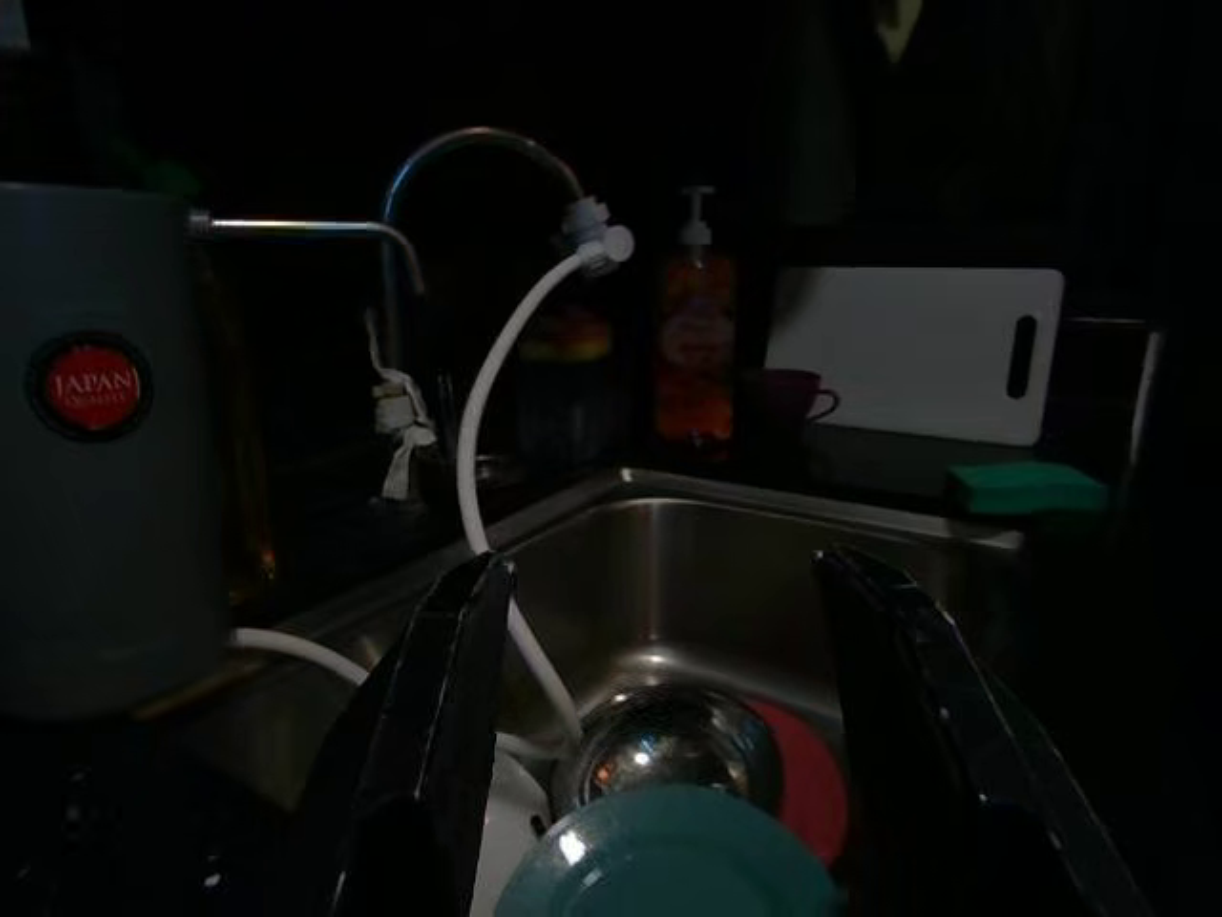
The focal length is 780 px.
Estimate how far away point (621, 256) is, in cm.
59.5
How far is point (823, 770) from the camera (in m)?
0.562
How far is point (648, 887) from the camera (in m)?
0.421
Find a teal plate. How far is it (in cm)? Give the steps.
Pixel: (659, 851)
Edge pixels: (531, 851), (806, 851)
Size in pixels = 806 − 531 = 275 px
Actual size ≈ 15.1 cm
Distance = focal length × actual size ÷ size in pixels = 780 × 15.1 ÷ 275 = 42.8 cm
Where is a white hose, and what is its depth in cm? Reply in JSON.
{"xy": [541, 667], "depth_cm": 42.8}
